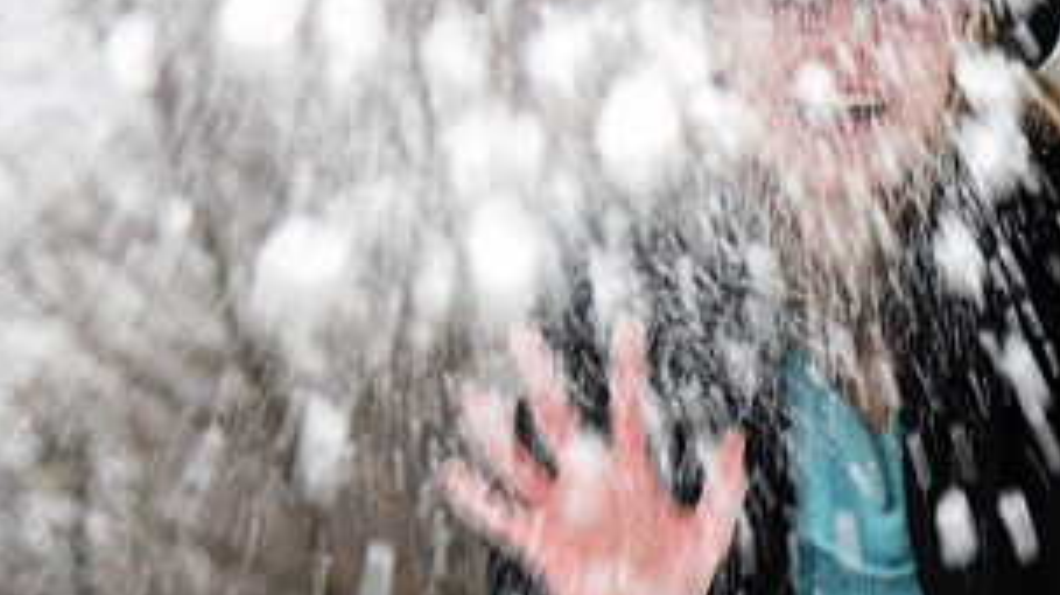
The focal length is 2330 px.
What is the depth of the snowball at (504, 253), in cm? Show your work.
Endpoints: (491, 196), (512, 320)
Physical size ≈ 17.5 cm
Size in pixels = √((512 − 491)² + (320 − 196)²) = 126 px
Distance from the camera = focal length × physical size / size in pixels = 2330 × 17.5 / 126 = 323.6 cm
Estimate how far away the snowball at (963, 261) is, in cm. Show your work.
Endpoints: (948, 205), (968, 302)
Physical size ≈ 8.0 cm
Size in pixels = √((968 − 948)² + (302 − 205)²) = 99 px
Distance from the camera = focal length × physical size / size in pixels = 2330 × 8.0 / 99 = 188.3 cm
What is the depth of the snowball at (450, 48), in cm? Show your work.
Endpoints: (454, 9), (454, 98)
Physical size ≈ 15.2 cm
Size in pixels = 98 − 9 = 89 px
Distance from the camera = focal length × physical size / size in pixels = 2330 × 15.2 / 89 = 397.9 cm
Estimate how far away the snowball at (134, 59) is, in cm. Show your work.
Endpoints: (131, 13), (131, 96)
Physical size ≈ 14.4 cm
Size in pixels = 96 − 13 = 83 px
Distance from the camera = focal length × physical size / size in pixels = 2330 × 14.4 / 83 = 404.2 cm
